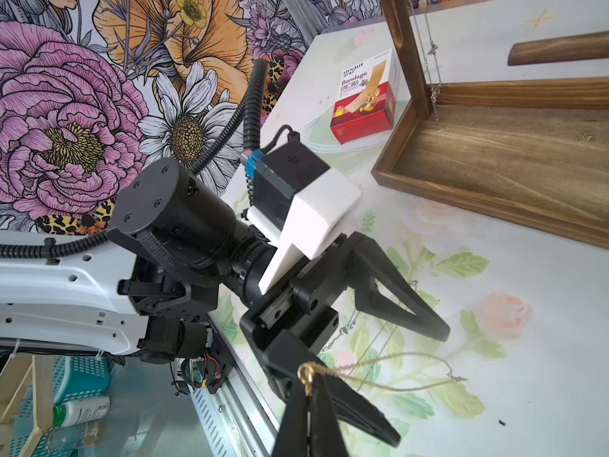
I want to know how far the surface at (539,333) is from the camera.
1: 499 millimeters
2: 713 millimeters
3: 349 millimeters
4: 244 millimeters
4: 244 millimeters
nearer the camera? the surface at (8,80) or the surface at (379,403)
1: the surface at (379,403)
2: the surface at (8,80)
1: the surface at (379,403)
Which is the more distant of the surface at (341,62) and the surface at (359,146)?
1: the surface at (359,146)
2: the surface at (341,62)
2: the surface at (341,62)
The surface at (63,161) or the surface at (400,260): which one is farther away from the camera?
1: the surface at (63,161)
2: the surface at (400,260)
1: the surface at (63,161)
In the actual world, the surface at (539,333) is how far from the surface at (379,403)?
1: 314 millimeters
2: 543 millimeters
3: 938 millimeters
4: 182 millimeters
4: 182 millimeters
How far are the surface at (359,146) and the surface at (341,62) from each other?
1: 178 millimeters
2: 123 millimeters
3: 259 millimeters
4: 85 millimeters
3: 259 millimeters
